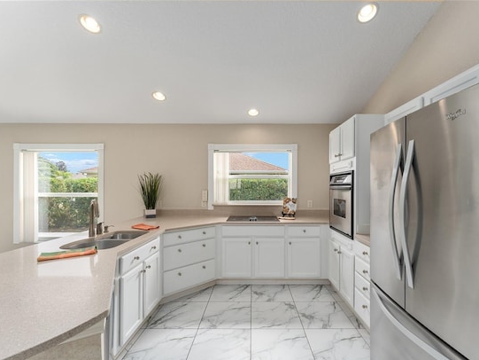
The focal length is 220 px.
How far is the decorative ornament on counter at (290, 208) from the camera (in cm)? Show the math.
Edges: (288, 197), (288, 217)
Real span: about 29.1 cm
Span in the image = 217 - 197 = 20 px
Distance from the camera = focal length * real span / span in the image = 220 * 29.1 / 20 = 320.1 cm
